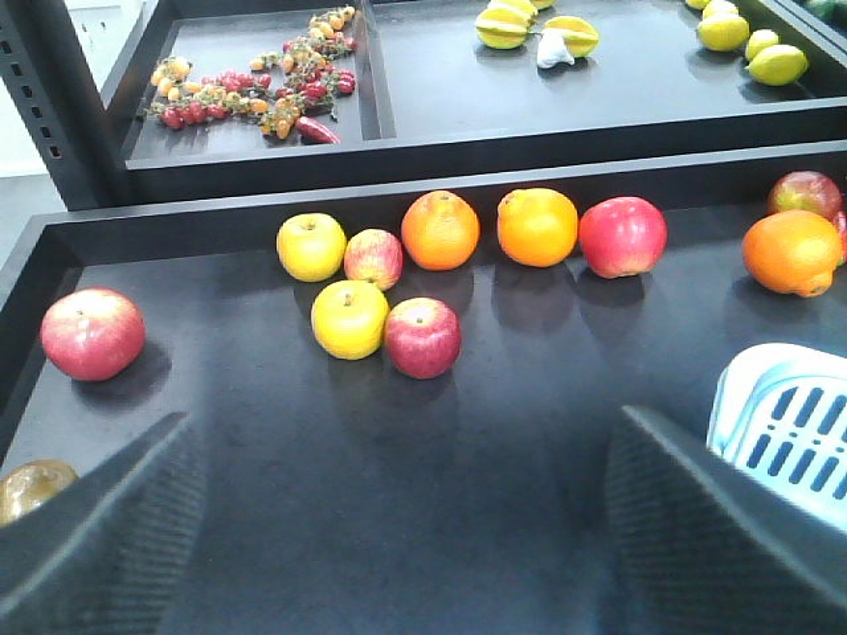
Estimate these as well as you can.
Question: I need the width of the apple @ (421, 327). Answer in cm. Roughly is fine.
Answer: 7 centimetres

